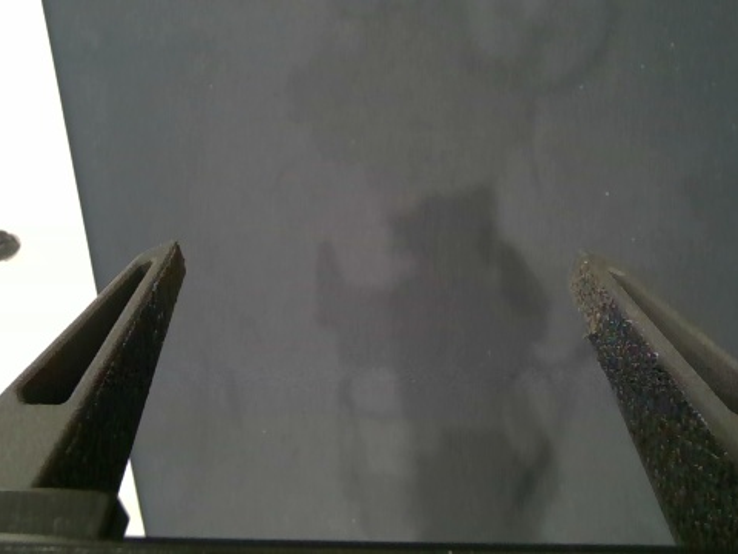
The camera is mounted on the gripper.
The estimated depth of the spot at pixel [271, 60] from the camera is 29 cm.
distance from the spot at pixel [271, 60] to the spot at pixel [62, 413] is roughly 26 cm
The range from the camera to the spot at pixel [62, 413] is 7 cm.
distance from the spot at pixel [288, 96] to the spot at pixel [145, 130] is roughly 10 cm
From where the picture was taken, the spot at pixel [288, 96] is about 29 cm away.
